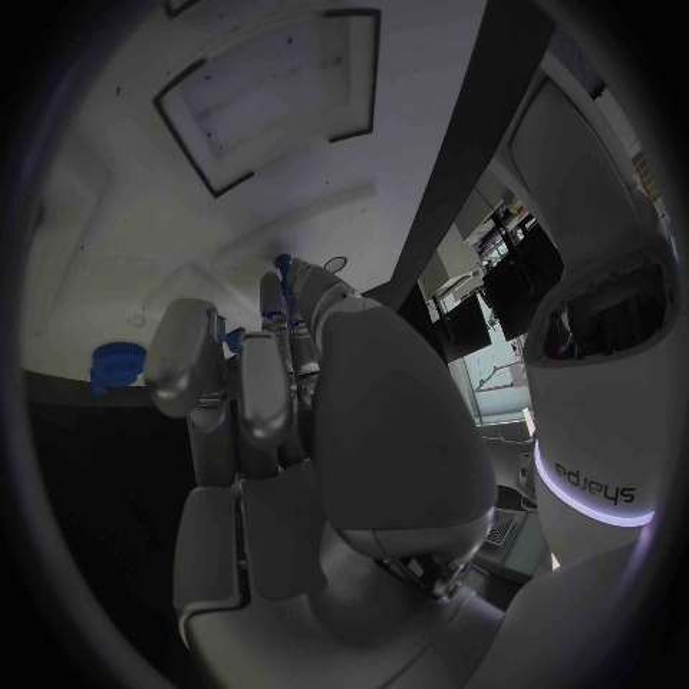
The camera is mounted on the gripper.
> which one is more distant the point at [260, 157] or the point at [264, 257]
the point at [264, 257]
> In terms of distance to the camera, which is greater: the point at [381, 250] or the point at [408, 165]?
the point at [381, 250]
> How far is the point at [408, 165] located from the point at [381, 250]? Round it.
approximately 9 centimeters
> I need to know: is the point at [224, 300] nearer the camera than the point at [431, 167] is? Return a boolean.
false
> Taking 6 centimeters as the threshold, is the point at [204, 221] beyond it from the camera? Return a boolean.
true
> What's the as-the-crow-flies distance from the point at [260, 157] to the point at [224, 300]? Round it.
approximately 11 centimeters
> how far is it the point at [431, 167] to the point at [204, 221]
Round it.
approximately 15 centimeters
